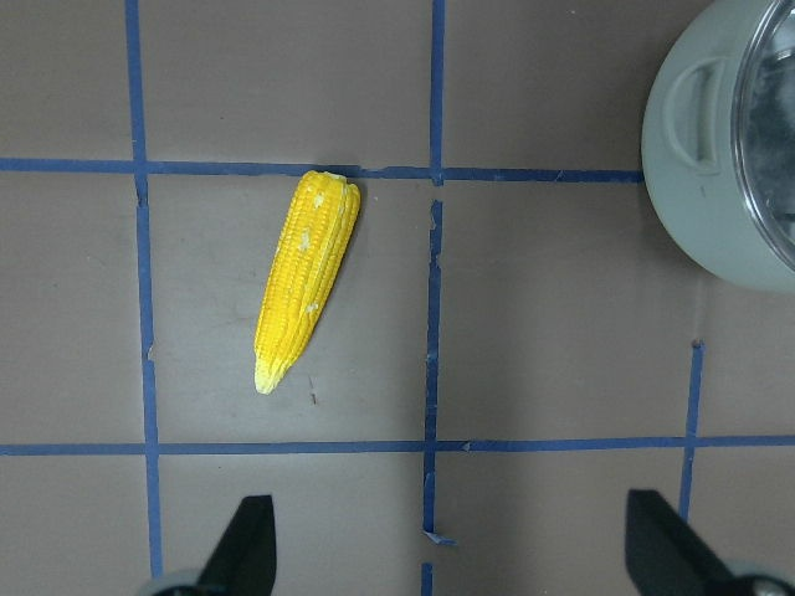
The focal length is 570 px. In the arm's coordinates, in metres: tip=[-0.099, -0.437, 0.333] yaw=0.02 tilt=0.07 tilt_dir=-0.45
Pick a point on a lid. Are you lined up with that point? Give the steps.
Lid: pixel (760, 81)
Where the gripper would land: (390, 313)
Offset right in the image ~ 0.235 m
Offset up in the image ~ 0.165 m
Image right, in the arm's axes = (cos(yaw), sin(yaw)) = (cos(0.02), sin(0.02)) = (1.000, 0.020)
Image up, in the arm's axes = (-sin(yaw), cos(yaw)) = (-0.020, 1.000)
Move = offset right * image right + offset up * image up = 0.235 * (1.000, 0.020) + 0.165 * (-0.020, 1.000) = (0.232, 0.170) m
New position = tip + move = (-0.099, -0.437) + (0.232, 0.170) = (0.133, -0.267) m
Distance to move = sqrt(0.232**2 + 0.170**2) = 0.288 m
Lined up (within 0.02 m)? 0.288 >= 0.02, so no
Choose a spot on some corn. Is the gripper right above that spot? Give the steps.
Corn: pixel (324, 207)
Where the gripper would land: (390, 313)
Offset right in the image ~ -0.050 m
Offset up in the image ~ 0.088 m
Image right, in the arm's axes = (cos(yaw), sin(yaw)) = (cos(0.02), sin(0.02)) = (1.000, 0.020)
Image up, in the arm's axes = (-sin(yaw), cos(yaw)) = (-0.020, 1.000)
Move = offset right * image right + offset up * image up = -0.050 * (1.000, 0.020) + 0.088 * (-0.020, 1.000) = (-0.052, 0.087) m
New position = tip + move = (-0.099, -0.437) + (-0.052, 0.087) = (-0.151, -0.350) m
Distance to move = sqrt((-0.052)**2 + 0.087**2) = 0.101 m
Lined up (within 0.02 m)? 0.101 >= 0.02, so no
